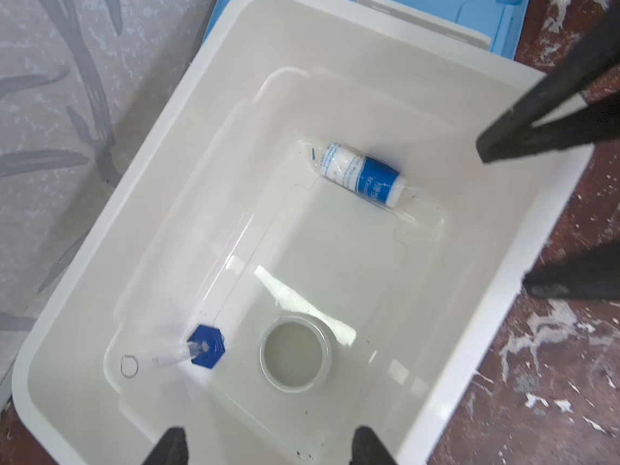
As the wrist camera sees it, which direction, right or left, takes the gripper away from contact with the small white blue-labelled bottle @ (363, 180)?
left

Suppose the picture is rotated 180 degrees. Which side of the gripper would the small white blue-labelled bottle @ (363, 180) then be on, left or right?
left

